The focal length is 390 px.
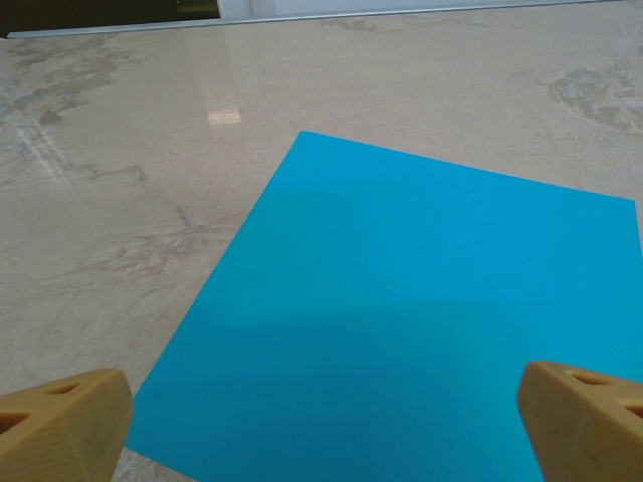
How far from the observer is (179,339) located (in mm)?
172

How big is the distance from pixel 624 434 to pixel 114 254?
0.210 metres

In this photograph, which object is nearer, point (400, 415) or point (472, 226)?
point (400, 415)

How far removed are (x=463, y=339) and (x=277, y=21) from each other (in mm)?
332

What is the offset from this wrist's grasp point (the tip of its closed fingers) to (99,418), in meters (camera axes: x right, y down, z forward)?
(-0.047, 0.004, -0.011)

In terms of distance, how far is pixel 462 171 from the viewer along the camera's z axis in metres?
0.231

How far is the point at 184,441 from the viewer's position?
14.6cm

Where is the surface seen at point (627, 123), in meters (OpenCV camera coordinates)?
(0.203, -0.076, 0.254)

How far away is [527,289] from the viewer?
0.181m

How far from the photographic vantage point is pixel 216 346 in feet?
0.554

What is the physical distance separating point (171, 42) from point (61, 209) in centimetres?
20.1

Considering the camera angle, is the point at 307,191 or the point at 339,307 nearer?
the point at 339,307

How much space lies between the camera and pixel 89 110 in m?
0.284

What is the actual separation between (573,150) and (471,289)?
0.131 m

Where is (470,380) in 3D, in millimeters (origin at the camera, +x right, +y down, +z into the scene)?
(61, 57, 156)

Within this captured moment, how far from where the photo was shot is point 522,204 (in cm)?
21.3

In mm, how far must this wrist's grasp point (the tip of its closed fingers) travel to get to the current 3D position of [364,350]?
75

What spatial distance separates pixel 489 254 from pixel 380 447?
106 mm

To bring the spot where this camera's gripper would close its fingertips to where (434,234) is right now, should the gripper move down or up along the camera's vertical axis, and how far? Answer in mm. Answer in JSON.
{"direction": "up", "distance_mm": 36}

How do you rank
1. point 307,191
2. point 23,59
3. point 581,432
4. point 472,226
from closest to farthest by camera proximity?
point 581,432, point 472,226, point 307,191, point 23,59

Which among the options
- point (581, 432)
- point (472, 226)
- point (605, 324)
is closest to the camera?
point (581, 432)

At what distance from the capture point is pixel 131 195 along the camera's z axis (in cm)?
22.8

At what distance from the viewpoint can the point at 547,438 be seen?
3.30 inches

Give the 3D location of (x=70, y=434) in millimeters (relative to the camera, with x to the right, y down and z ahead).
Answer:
(-47, 37, 74)

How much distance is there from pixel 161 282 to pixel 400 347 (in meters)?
0.117

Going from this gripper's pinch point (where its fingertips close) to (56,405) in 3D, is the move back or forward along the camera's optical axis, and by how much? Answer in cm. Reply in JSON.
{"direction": "back", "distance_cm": 2.1}

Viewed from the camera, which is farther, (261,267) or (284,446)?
(261,267)
